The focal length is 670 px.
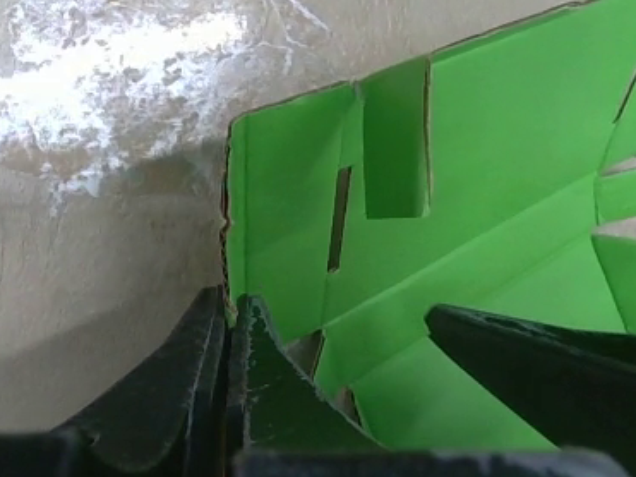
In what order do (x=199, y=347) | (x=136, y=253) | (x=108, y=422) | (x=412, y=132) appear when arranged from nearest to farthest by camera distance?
(x=108, y=422)
(x=199, y=347)
(x=412, y=132)
(x=136, y=253)

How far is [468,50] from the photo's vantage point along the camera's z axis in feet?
0.505

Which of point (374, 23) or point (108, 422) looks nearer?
point (108, 422)

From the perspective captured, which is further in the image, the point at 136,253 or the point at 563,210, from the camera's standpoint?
the point at 563,210

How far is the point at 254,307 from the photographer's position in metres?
0.130

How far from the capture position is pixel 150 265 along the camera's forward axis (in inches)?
6.63

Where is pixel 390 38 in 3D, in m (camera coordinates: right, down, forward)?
(0.022, -0.061, 0.203)

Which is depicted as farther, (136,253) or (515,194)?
(515,194)

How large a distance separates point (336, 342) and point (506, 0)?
0.425ft

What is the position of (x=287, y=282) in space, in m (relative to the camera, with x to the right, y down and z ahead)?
(-0.008, 0.011, 0.166)

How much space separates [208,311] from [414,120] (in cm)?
5.6

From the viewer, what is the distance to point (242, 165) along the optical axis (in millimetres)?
130

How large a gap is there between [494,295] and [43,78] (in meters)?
0.151

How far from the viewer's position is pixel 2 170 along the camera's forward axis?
148 millimetres

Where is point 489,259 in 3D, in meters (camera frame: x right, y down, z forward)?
(0.055, 0.007, 0.219)

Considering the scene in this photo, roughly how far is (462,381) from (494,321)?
5.6 cm

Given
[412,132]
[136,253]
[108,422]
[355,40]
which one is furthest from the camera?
[355,40]

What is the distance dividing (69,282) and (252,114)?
0.224ft

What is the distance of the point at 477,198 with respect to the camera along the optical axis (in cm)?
20.0

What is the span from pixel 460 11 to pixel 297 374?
0.160 meters

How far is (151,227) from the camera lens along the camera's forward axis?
16.8cm

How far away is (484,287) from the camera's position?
0.721 ft

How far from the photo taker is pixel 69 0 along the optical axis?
0.153 meters
